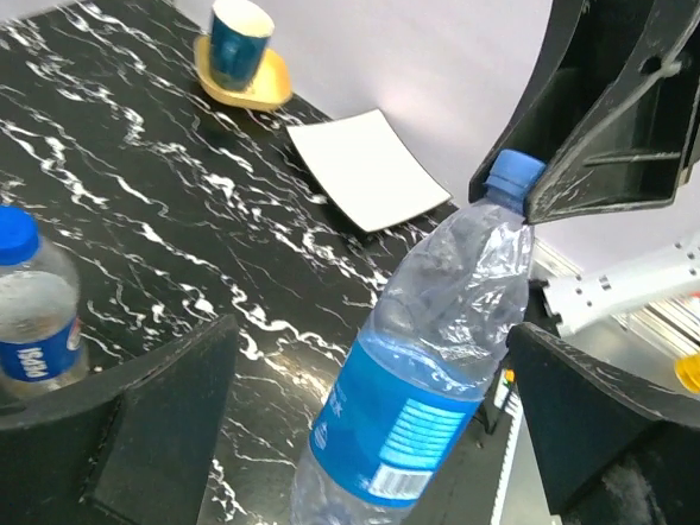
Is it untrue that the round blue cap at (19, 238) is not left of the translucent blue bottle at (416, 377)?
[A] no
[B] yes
B

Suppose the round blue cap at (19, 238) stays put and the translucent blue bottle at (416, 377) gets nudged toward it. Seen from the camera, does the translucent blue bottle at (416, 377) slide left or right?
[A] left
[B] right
A

